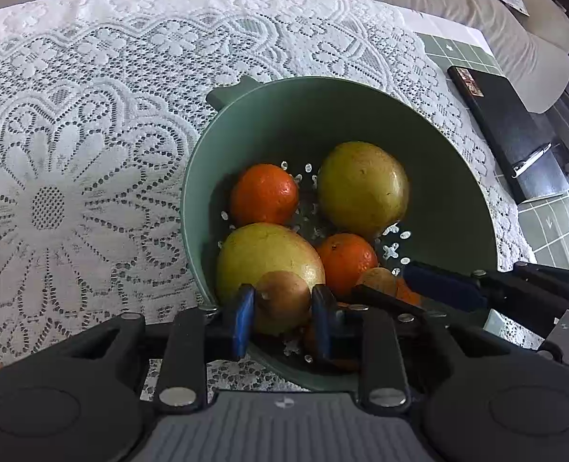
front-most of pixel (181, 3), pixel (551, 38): Pixel (181, 3).
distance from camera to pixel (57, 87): 25.2 cm.
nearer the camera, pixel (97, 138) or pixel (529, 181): Pixel (97, 138).
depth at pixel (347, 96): 22.9 cm.
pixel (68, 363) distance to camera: 6.5 cm.
